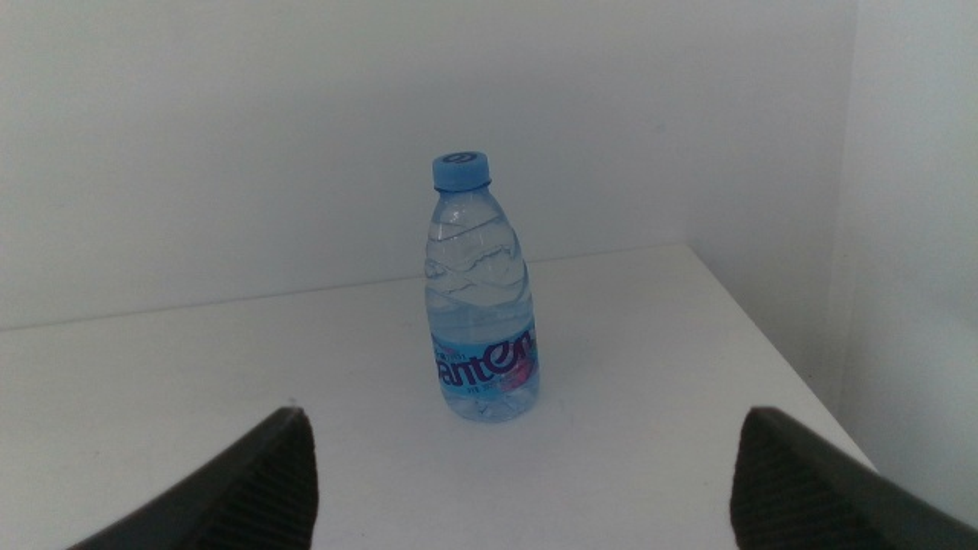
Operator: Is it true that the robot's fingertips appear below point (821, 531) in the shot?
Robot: no
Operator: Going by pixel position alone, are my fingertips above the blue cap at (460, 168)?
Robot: no
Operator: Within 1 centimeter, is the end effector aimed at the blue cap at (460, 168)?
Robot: no
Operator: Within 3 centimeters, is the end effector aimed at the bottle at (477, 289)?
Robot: no
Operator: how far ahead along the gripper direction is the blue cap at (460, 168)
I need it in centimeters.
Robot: roughly 27.1 centimeters
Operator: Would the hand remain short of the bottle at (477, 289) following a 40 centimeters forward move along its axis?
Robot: no
